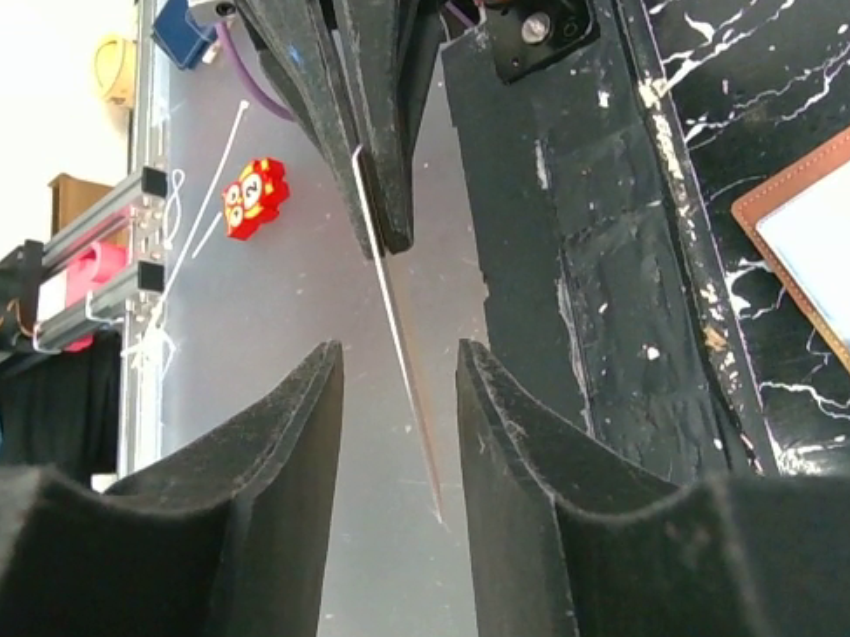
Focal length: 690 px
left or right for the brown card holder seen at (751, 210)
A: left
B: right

B

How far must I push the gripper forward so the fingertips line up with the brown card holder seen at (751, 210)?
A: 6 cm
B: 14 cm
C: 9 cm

B

